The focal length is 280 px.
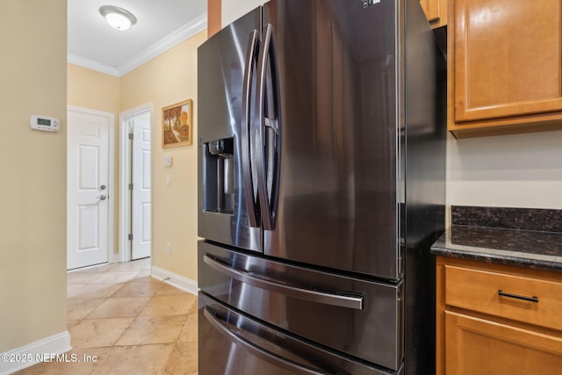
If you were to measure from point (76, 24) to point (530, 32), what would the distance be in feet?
11.9

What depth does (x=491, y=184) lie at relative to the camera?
1.38 m

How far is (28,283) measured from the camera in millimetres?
1793

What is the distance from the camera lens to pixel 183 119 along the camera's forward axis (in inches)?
119

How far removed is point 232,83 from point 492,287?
3.85 ft

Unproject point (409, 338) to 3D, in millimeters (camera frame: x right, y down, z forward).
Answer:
(406, 477, 882)

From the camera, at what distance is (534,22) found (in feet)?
3.38

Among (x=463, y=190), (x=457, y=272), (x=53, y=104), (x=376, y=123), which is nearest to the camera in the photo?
(x=376, y=123)

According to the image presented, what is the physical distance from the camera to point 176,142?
3.11m

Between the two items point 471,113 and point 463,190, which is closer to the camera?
point 471,113

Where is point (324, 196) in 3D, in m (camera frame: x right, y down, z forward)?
(0.14, 0.03, 0.88)

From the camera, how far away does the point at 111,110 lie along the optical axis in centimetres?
392

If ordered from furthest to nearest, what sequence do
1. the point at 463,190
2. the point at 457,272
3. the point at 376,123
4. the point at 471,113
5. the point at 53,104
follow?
the point at 53,104
the point at 463,190
the point at 471,113
the point at 457,272
the point at 376,123

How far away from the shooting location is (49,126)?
1.87m

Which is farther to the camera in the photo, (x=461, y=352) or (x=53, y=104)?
(x=53, y=104)

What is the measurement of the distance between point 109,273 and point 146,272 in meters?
0.44

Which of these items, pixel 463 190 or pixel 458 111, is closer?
pixel 458 111

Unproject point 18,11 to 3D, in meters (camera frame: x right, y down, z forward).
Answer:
(-1.64, -1.10, 1.74)

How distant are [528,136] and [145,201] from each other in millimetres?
4293

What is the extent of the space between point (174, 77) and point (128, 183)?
1.74 meters

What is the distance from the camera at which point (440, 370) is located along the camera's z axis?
3.27 ft

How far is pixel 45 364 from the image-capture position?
5.85 feet

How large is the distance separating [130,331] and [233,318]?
58.3 inches
